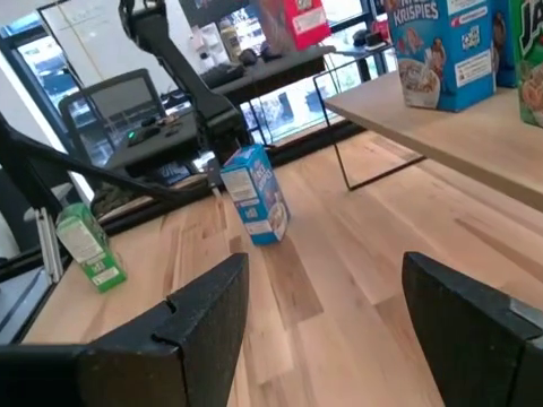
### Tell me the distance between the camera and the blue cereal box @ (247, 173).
roughly 46.6 cm

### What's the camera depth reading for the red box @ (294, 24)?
roughly 35.3 cm

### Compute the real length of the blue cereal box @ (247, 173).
roughly 13.4 cm

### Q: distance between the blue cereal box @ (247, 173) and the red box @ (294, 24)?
roughly 18.6 cm

